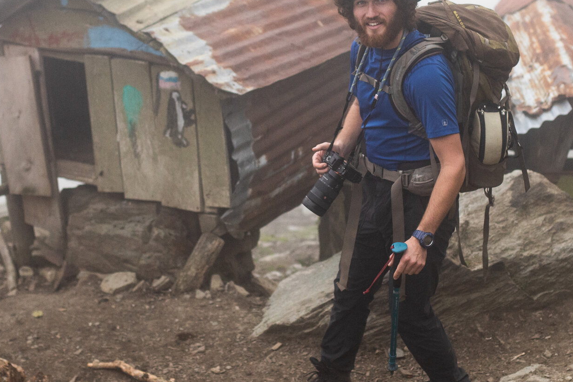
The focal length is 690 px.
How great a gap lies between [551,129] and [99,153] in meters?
4.77

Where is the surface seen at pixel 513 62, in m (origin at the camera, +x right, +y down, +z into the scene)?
(1.15, -0.65, 3.38)

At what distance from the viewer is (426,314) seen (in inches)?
140

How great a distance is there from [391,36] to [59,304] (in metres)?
4.63

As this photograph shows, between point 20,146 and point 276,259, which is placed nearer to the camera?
point 20,146

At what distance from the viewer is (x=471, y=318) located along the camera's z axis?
4.99m

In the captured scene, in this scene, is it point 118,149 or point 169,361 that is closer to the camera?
point 169,361

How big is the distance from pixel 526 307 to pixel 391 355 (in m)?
1.86

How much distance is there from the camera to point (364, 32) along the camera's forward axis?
130 inches

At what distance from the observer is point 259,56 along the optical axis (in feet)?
20.1

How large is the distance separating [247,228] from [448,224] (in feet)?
11.5

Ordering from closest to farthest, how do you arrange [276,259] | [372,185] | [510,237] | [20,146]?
[372,185] → [510,237] → [20,146] → [276,259]

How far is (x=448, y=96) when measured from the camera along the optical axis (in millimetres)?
3130

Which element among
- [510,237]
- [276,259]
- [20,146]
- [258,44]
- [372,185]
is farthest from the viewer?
[276,259]

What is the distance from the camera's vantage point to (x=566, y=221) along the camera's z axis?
5.12m

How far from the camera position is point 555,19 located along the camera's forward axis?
8125 millimetres

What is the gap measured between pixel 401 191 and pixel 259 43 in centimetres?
336

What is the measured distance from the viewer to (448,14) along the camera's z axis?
3415 mm

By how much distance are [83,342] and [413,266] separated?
355cm

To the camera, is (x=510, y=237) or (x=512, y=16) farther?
(x=512, y=16)

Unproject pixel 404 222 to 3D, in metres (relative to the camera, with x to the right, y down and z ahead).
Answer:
(0.60, 0.15, 3.47)

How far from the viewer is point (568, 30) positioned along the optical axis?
7860mm

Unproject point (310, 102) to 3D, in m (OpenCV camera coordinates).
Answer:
(0.25, -0.91, 6.94)
